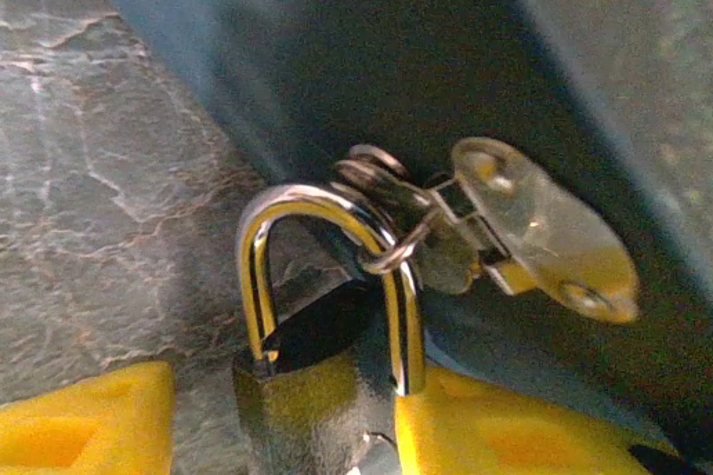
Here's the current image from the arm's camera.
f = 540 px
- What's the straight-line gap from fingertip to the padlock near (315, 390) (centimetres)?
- 1.5 centimetres
